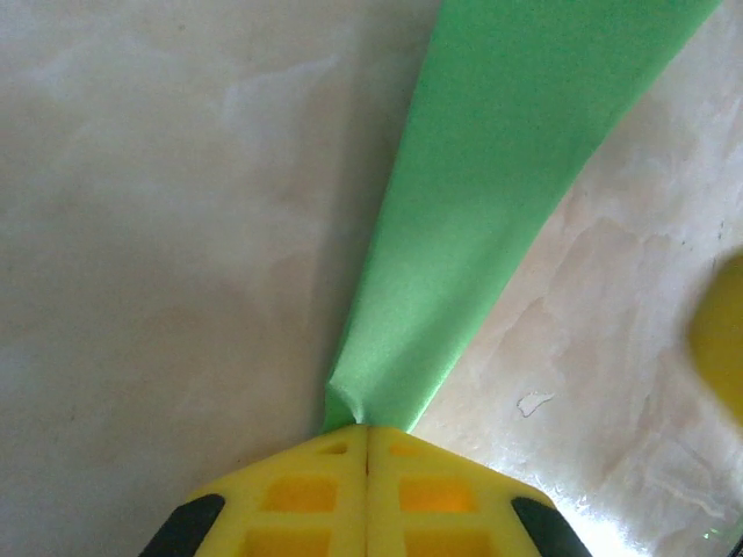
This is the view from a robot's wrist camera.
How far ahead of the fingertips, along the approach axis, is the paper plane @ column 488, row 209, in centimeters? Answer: 2.6 centimeters
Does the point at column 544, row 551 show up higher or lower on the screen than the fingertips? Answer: lower
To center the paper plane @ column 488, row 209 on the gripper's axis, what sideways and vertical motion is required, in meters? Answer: right: 0.026 meters; up: 0.043 meters
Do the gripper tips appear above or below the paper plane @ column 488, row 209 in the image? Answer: below
